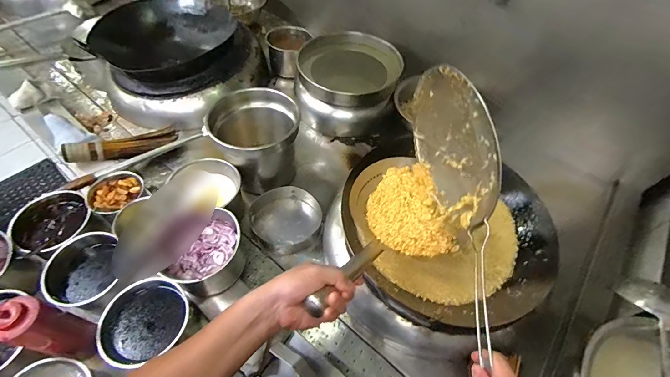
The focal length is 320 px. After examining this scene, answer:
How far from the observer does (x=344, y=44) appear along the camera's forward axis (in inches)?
42.42

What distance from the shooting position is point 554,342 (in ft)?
2.243

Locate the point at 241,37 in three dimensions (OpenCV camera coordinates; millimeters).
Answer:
(-328, -535, 1126)

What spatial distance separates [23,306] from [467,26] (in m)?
1.232

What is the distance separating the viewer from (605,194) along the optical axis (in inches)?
38.94

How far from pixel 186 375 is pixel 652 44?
3.871 ft

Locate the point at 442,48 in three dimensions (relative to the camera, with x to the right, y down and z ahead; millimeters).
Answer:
(362, -471, 1071)

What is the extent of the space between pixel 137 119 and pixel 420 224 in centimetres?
98.4

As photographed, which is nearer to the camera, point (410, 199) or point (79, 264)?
point (410, 199)

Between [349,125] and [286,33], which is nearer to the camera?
[349,125]

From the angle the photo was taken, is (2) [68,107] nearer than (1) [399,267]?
No

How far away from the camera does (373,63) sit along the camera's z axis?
108.6 cm

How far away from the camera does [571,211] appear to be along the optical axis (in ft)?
3.312

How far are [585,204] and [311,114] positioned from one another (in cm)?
93.1

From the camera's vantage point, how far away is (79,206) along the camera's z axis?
0.780 meters

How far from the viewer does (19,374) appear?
526 mm

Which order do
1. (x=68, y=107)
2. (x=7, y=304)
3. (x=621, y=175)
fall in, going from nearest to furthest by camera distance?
(x=7, y=304)
(x=621, y=175)
(x=68, y=107)

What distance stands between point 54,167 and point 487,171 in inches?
97.85

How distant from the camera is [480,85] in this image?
105.8cm

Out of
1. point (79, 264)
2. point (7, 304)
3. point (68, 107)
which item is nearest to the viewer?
point (7, 304)

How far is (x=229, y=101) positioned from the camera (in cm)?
84.1

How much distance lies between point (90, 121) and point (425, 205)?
1116mm

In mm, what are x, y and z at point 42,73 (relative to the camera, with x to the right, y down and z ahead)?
(-1093, -429, 1187)
